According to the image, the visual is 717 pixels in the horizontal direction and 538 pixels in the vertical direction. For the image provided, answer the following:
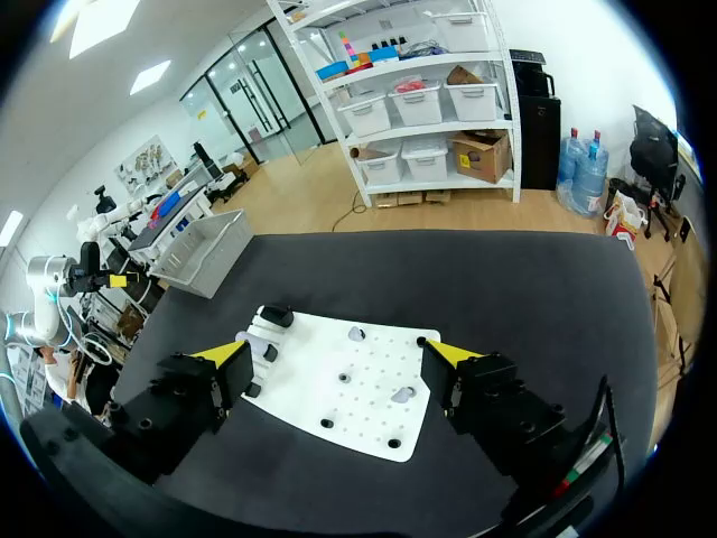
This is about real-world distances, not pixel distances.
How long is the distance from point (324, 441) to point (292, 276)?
11.47 inches

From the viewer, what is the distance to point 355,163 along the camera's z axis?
1.563 metres

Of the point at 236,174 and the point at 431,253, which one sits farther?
the point at 236,174

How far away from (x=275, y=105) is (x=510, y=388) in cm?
347.4

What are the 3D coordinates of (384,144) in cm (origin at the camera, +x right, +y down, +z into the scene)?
(30.2, -88.5, 161.7)

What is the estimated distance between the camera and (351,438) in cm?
20.6

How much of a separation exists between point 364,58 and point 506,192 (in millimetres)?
1327

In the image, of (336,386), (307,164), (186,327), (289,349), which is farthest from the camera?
(307,164)

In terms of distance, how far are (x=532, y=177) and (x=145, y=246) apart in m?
2.817

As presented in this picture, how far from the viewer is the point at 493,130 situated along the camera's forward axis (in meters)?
1.115

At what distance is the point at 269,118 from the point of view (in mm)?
3369

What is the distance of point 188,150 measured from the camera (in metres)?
3.620

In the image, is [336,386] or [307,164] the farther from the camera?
[307,164]

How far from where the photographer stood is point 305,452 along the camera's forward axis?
21.2 centimetres

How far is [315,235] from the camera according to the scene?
1.624 feet

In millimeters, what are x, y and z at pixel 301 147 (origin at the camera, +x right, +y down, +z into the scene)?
(-712, -1900, 3588)

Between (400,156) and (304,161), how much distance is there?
2.058 meters

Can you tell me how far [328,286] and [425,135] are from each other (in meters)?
1.587

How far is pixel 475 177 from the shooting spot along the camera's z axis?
1.343 metres

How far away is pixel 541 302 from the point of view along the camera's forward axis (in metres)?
0.223

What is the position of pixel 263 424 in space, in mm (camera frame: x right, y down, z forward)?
(-109, 221, 252)

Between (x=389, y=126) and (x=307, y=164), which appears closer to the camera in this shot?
(x=389, y=126)

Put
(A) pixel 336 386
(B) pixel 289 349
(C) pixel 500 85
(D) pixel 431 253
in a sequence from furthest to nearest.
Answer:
(C) pixel 500 85, (D) pixel 431 253, (B) pixel 289 349, (A) pixel 336 386
